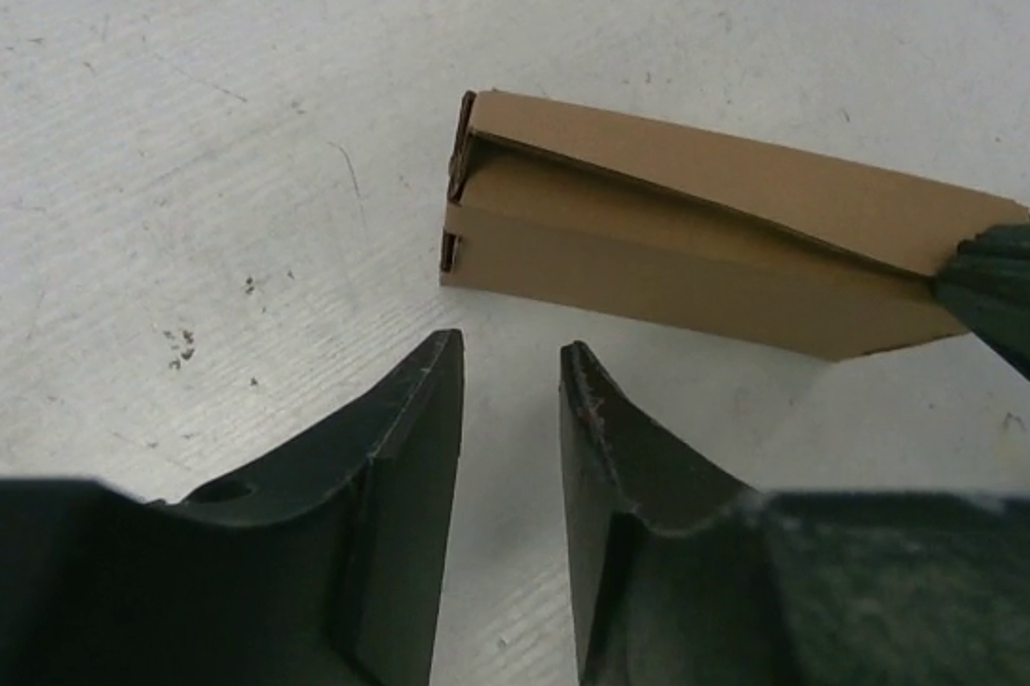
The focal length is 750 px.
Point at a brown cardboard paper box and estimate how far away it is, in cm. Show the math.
Location: (586, 208)
Endpoints: (450, 182), (930, 276)
Size in the image = √((930 - 450)² + (276 - 182)²) = 489 px
Real size ≈ 10.2 cm
Depth = focal length × real size / size in the image = 750 × 10.2 / 489 = 15.6 cm
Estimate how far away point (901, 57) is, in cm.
26.7
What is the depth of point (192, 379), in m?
0.214
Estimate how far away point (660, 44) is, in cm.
25.5
